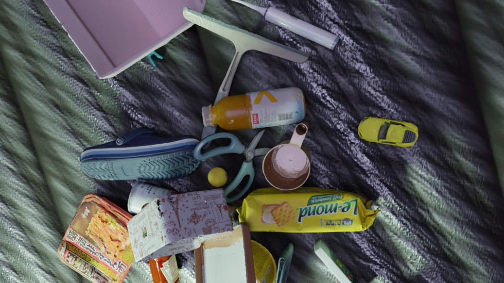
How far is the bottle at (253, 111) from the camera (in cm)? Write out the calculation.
Opposite edges: (202, 117), (305, 104)
True size ≈ 19.4 cm
Size in pixels = √((305 - 202)² + (117 - 104)²) = 104 px
Focal length ≈ 450 px
Distance from the camera = focal length × true size / size in pixels = 450 × 19.4 / 104 = 83.9 cm
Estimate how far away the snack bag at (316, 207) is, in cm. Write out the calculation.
Opposite edges: (236, 210), (379, 210)
True size ≈ 26.0 cm
Size in pixels = 379 - 236 = 143 px
Distance from the camera = focal length × true size / size in pixels = 450 × 26.0 / 143 = 81.8 cm
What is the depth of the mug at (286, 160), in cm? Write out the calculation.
Opposite edges: (296, 125), (296, 188)
True size ≈ 11.8 cm
Size in pixels = 188 - 125 = 63 px
Distance from the camera = focal length × true size / size in pixels = 450 × 11.8 / 63 = 84.3 cm
